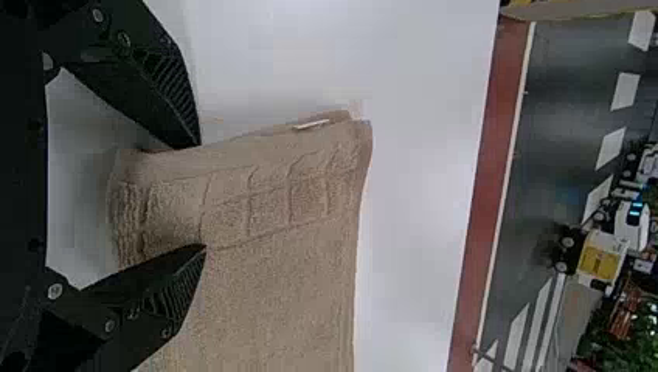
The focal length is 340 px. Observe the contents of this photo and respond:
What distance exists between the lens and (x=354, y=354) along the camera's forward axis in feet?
1.110

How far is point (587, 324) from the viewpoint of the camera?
7954mm

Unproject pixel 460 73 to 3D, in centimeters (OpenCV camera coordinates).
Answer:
(13.4, -11.4, 34.3)

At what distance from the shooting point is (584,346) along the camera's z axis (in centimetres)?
804.0

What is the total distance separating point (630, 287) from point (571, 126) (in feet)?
26.855

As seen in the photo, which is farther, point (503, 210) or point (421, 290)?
point (503, 210)

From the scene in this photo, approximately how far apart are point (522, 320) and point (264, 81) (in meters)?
4.939

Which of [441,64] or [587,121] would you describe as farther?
[587,121]

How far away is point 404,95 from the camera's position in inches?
11.52

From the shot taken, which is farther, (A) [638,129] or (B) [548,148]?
(A) [638,129]

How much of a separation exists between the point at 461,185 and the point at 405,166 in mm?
121

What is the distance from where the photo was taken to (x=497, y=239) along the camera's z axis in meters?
2.979

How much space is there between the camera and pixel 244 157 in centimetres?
20.4

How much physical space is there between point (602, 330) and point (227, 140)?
1127.2cm

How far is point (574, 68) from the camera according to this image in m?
3.325

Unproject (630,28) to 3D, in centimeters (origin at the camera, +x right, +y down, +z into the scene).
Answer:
(416.3, -215.7, 460.5)

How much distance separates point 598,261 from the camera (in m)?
4.282
